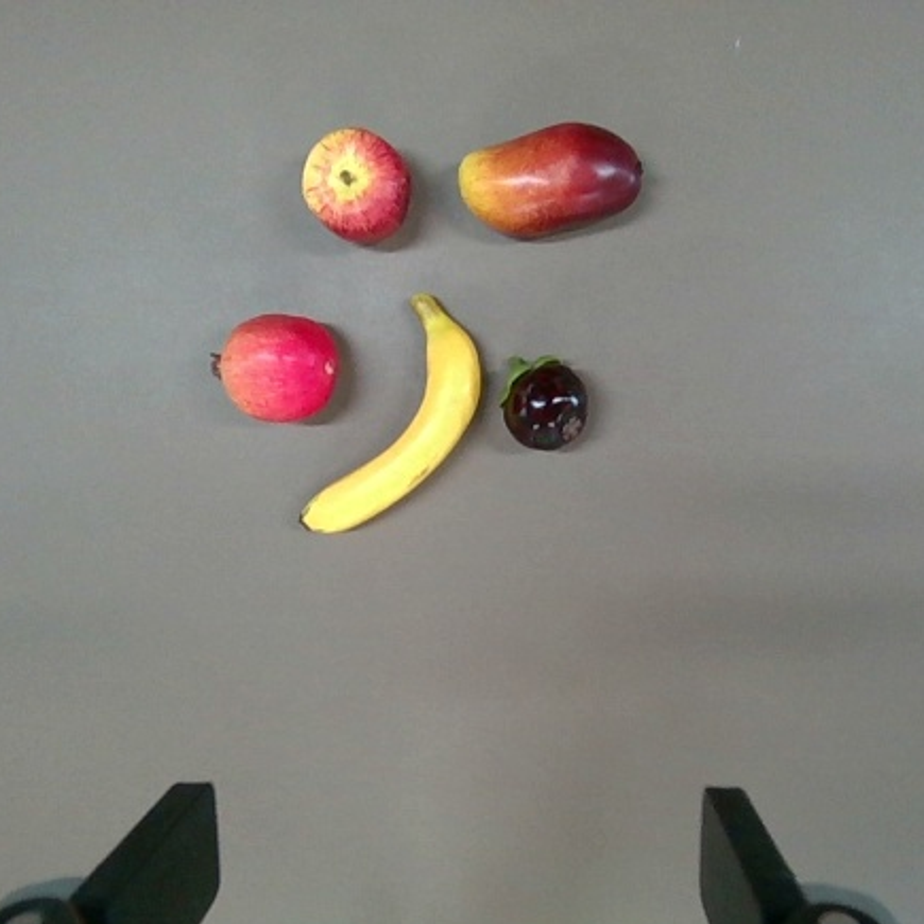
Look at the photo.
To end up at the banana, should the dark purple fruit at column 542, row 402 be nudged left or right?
left
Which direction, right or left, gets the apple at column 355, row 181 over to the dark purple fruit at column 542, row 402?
right
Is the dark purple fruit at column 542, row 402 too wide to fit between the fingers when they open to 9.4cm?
no
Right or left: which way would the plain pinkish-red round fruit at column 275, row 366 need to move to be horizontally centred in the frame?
right
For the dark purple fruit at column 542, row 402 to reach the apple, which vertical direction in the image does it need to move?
up
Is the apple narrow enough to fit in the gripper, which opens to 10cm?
yes
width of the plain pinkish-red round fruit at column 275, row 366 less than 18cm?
yes
